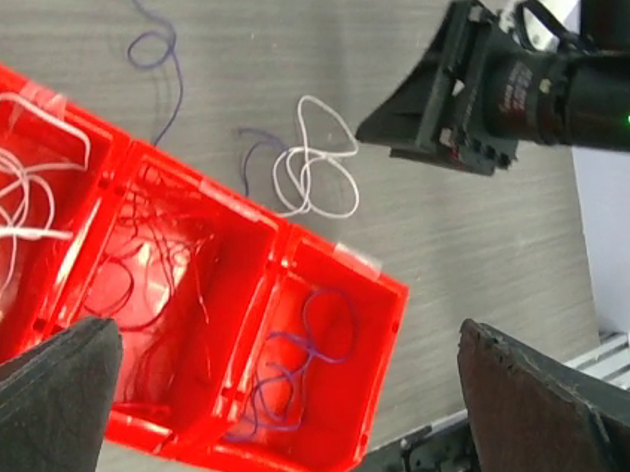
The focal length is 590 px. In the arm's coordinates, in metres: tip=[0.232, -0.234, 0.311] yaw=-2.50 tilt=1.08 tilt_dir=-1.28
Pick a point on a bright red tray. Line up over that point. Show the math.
Bright red tray: at (158, 233)
Spot straight below the gripper: (57, 324)
Gap right in the picture ≈ 0.068 m
Gap up in the picture ≈ 0.066 m
Picture right, in the arm's axes = (cos(yaw), sin(yaw)) = (cos(-2.50), sin(-2.50)) = (-0.801, -0.598)
Picture up, in the arm's axes = (-sin(yaw), cos(yaw)) = (0.598, -0.801)
Move = gap right × picture right + gap up × picture up = 0.068 × (-0.801, -0.598) + 0.066 × (0.598, -0.801) = (-0.015, -0.094) m
New position = tip + move = (0.232, -0.234) + (-0.015, -0.094) = (0.217, -0.328) m
Distance to move = √((-0.015)² + (-0.094)²) = 0.095 m
Already lined up (within 0.02 m)? 0.095 ≥ 0.02, so no
